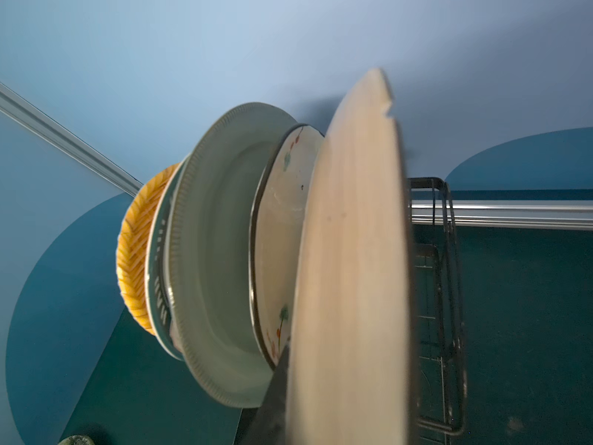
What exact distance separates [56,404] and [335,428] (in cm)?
85.5

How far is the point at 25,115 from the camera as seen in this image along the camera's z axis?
1.723 ft

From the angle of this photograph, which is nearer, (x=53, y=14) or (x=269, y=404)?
(x=269, y=404)

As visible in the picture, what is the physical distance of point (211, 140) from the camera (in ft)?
0.489

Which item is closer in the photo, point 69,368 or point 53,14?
point 53,14

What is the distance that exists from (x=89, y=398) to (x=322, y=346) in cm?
79.6

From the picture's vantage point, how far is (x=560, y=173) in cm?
34.0

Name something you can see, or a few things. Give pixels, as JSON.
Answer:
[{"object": "cream plate", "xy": [353, 270]}]

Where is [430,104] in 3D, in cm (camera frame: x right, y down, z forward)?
(17.0, -14.0, 29.9)

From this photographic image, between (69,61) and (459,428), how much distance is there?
62.7 cm

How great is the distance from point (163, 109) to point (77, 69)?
0.131 meters

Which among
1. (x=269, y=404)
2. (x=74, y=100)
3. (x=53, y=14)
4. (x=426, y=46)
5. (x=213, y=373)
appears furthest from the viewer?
(x=74, y=100)

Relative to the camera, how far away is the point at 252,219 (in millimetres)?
138

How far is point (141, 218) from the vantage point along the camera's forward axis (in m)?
0.222

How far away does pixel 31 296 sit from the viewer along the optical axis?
579mm

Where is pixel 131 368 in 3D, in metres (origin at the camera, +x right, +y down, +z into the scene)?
(-0.368, 0.304, 0.607)

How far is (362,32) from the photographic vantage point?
0.249 meters

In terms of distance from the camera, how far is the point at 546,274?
14.54 inches
